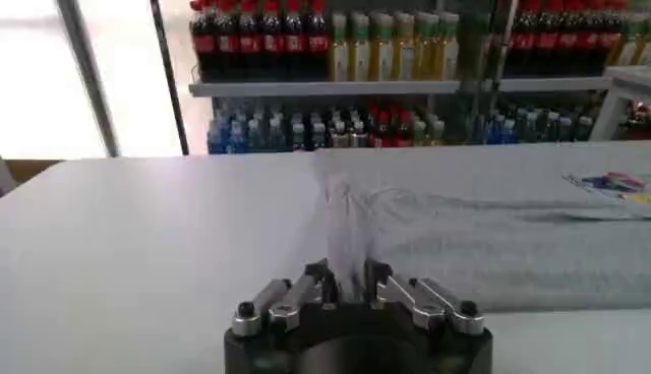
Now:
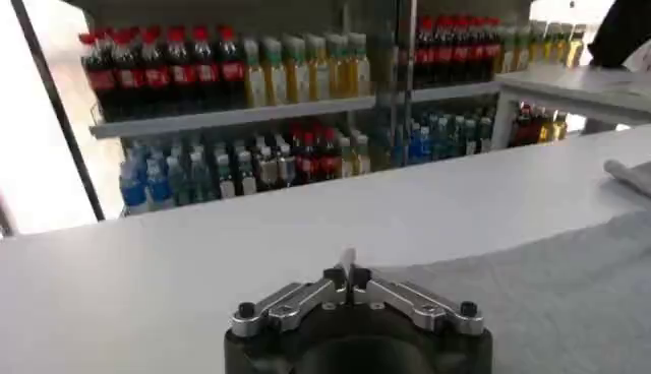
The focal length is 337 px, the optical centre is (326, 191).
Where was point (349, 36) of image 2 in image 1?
[441, 15]
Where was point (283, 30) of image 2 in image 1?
[372, 7]
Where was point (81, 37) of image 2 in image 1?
[192, 3]
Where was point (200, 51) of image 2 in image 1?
[291, 22]
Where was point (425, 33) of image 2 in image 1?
[528, 15]
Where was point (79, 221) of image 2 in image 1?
[171, 169]
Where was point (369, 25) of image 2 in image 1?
[465, 5]
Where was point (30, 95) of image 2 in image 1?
[146, 54]
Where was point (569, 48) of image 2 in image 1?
out of view
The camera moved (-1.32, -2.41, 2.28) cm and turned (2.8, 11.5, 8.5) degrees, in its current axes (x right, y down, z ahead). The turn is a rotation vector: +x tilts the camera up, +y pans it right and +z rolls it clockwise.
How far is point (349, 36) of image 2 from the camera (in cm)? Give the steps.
In image 1: (441, 15)
Lens distortion: small
With the camera's turn undone = (441, 15) rotated by (-2.8, -11.5, -8.5) degrees = (344, 32)
Disparity in x = 344 − 349 = -5 px, too small to triangulate
Depth by eye ≈ 112.8 cm
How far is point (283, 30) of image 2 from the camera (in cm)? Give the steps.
In image 1: (372, 7)
Lens distortion: small
With the camera's turn undone = (372, 7) rotated by (-2.8, -11.5, -8.5) degrees = (278, 28)
Disparity in x = 278 − 283 = -5 px, too small to triangulate
Depth by eye ≈ 133.9 cm
